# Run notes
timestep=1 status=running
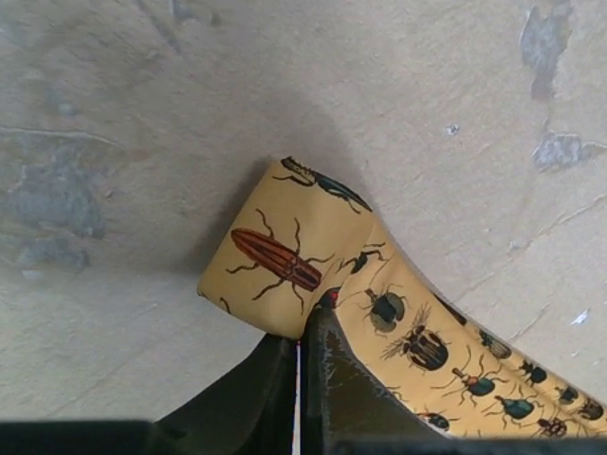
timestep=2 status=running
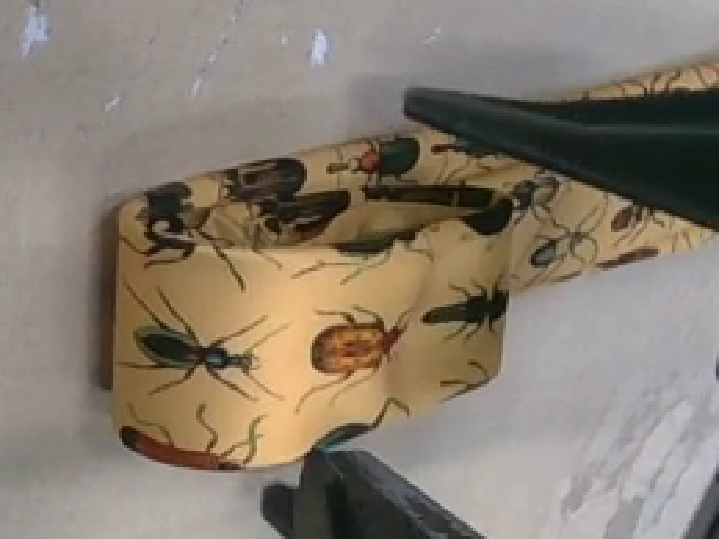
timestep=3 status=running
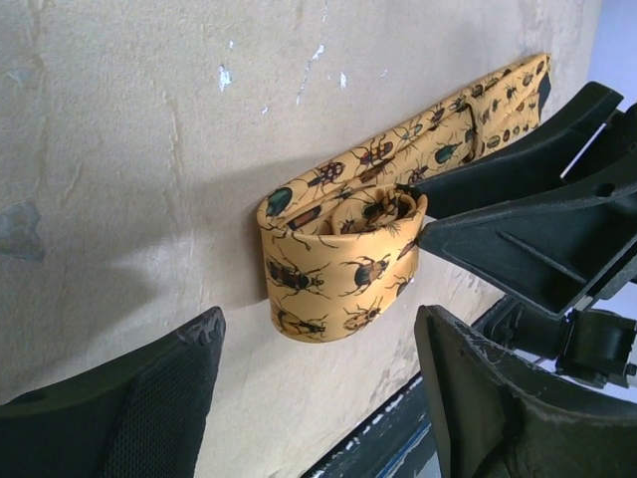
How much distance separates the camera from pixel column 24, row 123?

approximately 0.119 m

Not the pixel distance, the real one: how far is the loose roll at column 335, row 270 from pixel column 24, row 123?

approximately 0.105 m

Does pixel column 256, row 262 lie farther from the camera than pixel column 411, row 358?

no

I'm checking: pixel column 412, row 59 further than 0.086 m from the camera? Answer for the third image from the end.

yes

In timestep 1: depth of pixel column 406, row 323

approximately 0.169 m

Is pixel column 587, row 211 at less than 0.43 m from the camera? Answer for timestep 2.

yes

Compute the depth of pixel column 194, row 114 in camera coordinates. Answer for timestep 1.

approximately 0.122 m

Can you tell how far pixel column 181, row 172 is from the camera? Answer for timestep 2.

approximately 0.229 m

